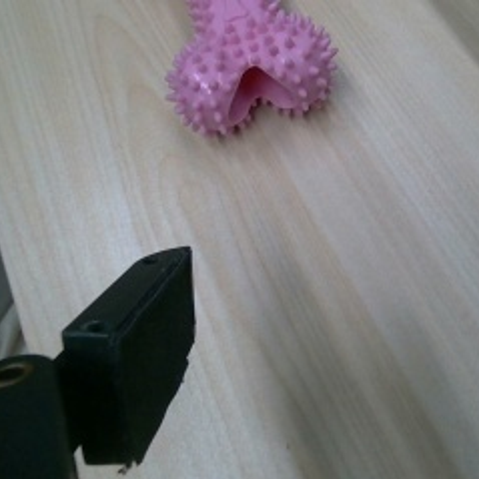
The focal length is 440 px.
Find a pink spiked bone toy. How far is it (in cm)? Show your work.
Position in the image: (259, 55)
Endpoints: (175, 67), (335, 67)
Size in pixels = 335 − 175 = 160 px
True size ≈ 5.3 cm
Distance from the camera = focal length × true size / size in pixels = 440 × 5.3 / 160 = 14.6 cm
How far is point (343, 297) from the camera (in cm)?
14.3
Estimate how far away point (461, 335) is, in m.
0.14
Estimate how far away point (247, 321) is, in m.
0.14
